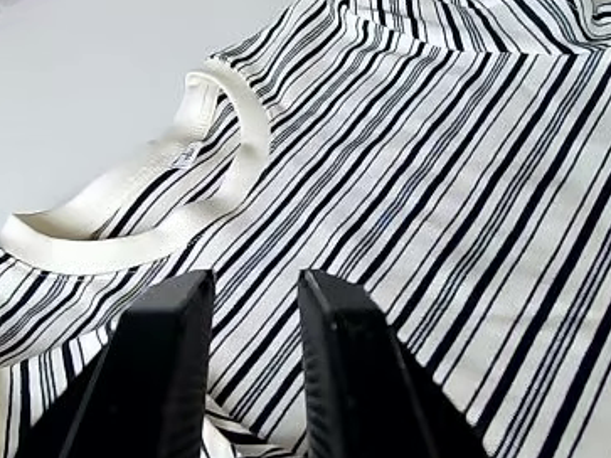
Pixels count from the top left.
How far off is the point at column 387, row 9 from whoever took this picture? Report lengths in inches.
Roughly 12.0 inches from the viewpoint.
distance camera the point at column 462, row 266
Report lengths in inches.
The point at column 462, row 266 sits about 7.3 inches away.
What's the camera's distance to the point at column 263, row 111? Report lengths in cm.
I'd say 27.5 centimeters.
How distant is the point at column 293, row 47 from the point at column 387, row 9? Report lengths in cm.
It comes to 5.7 centimeters.
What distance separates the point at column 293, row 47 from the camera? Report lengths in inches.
Approximately 12.1 inches.
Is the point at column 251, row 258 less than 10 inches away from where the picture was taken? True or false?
True
